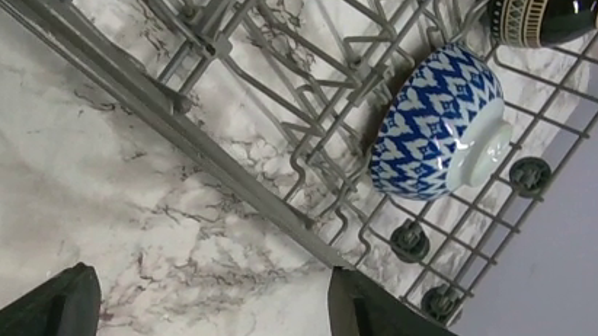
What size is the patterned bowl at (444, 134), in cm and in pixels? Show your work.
Actual size ≈ 10.0 cm
Opposite edges: (401, 195), (489, 68)
Size in pixels = √((489 − 401)² + (195 − 68)²) = 155 px
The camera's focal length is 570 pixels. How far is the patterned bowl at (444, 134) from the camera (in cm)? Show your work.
Depth = focal length × actual size / size in pixels = 570 × 10.0 / 155 = 36.8 cm
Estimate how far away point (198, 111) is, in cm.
27.0
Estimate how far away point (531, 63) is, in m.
0.564
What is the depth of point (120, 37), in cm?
21.9
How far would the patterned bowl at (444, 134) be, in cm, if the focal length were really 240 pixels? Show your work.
Depth = focal length × actual size / size in pixels = 240 × 10.0 / 155 = 15.5 cm
